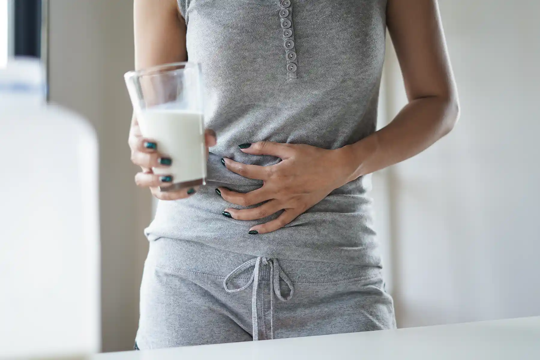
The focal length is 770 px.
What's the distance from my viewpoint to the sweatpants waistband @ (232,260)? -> 40.1 inches
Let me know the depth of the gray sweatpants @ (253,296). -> 39.6 inches
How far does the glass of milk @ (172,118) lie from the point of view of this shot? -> 33.4 inches
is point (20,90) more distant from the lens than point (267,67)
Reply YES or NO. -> NO
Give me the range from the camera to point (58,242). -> 24.6 inches
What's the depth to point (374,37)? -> 41.8 inches
